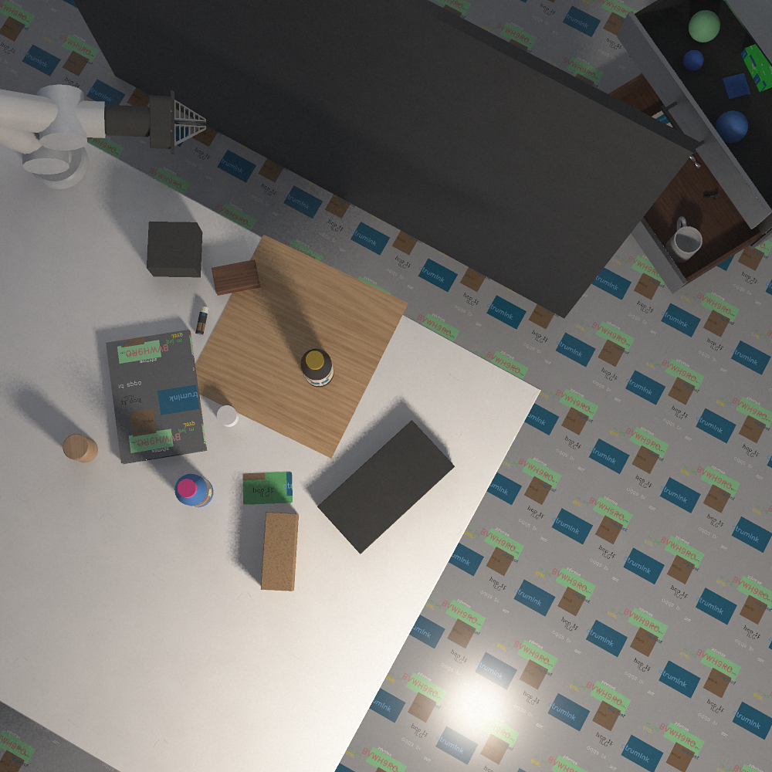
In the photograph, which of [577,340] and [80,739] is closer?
[80,739]

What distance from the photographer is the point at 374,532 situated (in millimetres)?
1860

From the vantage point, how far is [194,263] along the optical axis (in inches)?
74.75

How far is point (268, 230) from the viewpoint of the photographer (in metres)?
2.79

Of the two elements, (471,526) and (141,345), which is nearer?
(141,345)

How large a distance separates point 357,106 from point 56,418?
32.95 inches

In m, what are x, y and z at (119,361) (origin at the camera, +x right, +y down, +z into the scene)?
(-0.469, -0.043, 1.918)

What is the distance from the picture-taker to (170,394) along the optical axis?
1.91 m

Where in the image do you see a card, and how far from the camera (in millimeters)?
(267, 488), 1900 millimeters

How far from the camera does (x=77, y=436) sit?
6.065 feet

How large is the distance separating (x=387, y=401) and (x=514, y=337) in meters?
0.90

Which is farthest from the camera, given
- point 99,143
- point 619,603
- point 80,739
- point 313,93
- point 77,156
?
point 99,143

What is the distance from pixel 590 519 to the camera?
268.0 cm

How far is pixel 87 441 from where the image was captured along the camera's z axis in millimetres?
1848

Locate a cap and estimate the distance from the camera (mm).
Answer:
(228, 416), 1889 mm

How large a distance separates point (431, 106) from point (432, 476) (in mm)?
666

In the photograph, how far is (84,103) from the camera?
1824 mm

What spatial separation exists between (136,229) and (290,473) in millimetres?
525

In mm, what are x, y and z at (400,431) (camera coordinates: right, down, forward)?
(25, 78, 1887)
